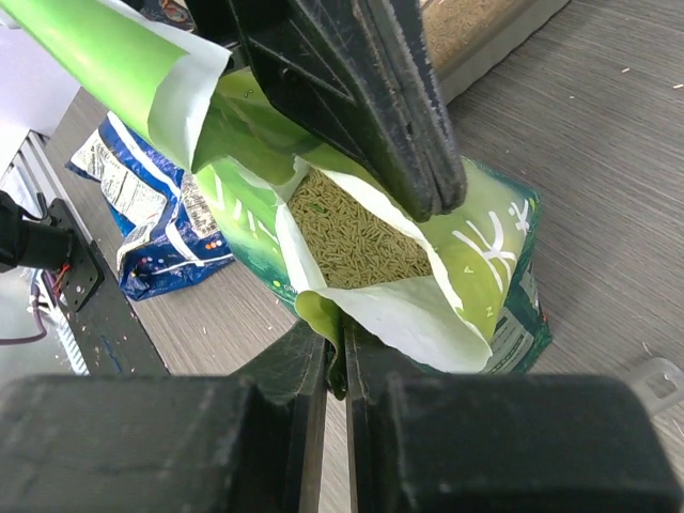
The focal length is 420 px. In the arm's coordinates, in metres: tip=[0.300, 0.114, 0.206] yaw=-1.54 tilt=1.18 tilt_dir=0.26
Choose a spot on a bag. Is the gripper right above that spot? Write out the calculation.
Bag: pixel (174, 246)
Where the gripper would land: (335, 306)
Gap right in the picture ≈ -0.269 m
Gap up in the picture ≈ 0.092 m
Picture right, in the arm's axes = (cos(yaw), sin(yaw)) = (cos(-1.54), sin(-1.54)) = (0.031, -1.000)
Picture up, in the arm's axes = (-sin(yaw), cos(yaw)) = (1.000, 0.031)
Move = gap right · picture right + gap up · picture up = -0.269 · (0.031, -1.000) + 0.092 · (1.000, 0.031) = (0.084, 0.272) m
New position = tip + move = (0.300, 0.114) + (0.084, 0.272) = (0.384, 0.386) m
Length of the move = √(0.084² + 0.272²) = 0.285 m
Lined up (within 0.02 m)? 0.285 ≥ 0.02, so no
